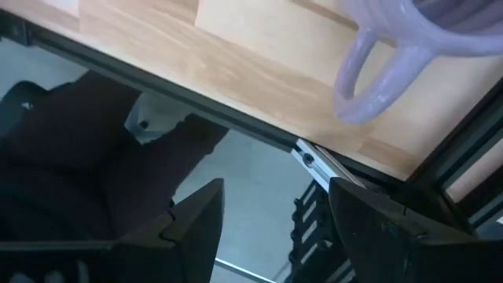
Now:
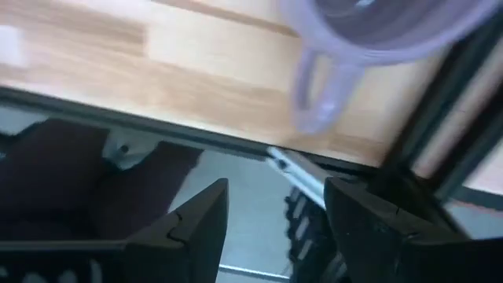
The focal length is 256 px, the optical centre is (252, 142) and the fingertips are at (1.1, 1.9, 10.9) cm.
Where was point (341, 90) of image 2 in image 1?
[401, 79]
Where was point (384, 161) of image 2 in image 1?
[412, 176]
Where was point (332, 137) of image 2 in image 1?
[365, 140]
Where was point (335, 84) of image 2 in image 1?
[398, 69]
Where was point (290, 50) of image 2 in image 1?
[342, 42]
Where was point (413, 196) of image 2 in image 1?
[442, 215]
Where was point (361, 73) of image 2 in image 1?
[427, 63]
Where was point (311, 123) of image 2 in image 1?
[355, 112]
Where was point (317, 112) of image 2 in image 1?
[364, 102]
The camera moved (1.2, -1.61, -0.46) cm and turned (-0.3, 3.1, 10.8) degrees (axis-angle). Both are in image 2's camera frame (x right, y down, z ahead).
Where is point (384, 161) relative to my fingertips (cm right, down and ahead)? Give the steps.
Match in image 1: (412, 176)
Lens distortion: small
With the camera's turn undone = (412, 176) rotated by (0.3, -3.1, -10.8) degrees = (397, 145)
Disparity in y = 145 - 161 = -16 px
Pixels from centre = 145 - 142 = 3 px
Depth = (focal length * move down - pixels from centre * move ahead) / disparity = (256 * (-1.61) - 3 * (-0.46)) / (-16) = (-412.16 - (-1.38)) / (-16) = -410.78 / (-16) = 25.7 cm
Right of the camera = (x - centre x) * depth / focal length = (384 - 252) * 25.7 / 256 = 13.3 cm
Down from the camera = (y - centre y) * depth / focal length = (161 - 142) * 25.7 / 256 = 1.9 cm
From the fingertips = (right, down, depth) - fingertips = (13.3, 1.9, 25.7) - (1.1, 1.9, 10.9) = (12.2, 0.0, 14.8) cm
If I closed now, would that point be between the fingertips? no
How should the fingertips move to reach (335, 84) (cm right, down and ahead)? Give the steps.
Match in image 1: (398, 69)
Lens distortion: small
With the camera's turn undone = (398, 69) rotated by (0.3, -3.1, -10.8) degrees = (365, 45)
Disparity in y = 45 - 84 = -39 px
Pixels from centre = 45 - 142 = -97 px
Depth = (focal length * move down - pixels from centre * move ahead) / disparity = (256 * (-1.61) - (-97) * (-0.46)) / (-39) = (-412.16 - 44.62) / (-39) = -456.78 / (-39) = 11.7 cm
Right of the camera = (x - centre x) * depth / focal length = (335 - 252) * 11.7 / 256 = 3.8 cm
Down from the camera = (y - centre y) * depth / focal length = (84 - 142) * 11.7 / 256 = -2.7 cm
From the fingertips = (right, down, depth) - fingertips = (3.8, -2.7, 11.7) - (1.1, 1.9, 10.9) = (2.7, -4.6, 0.8) cm
If I closed now, would that point be between the fingertips? no
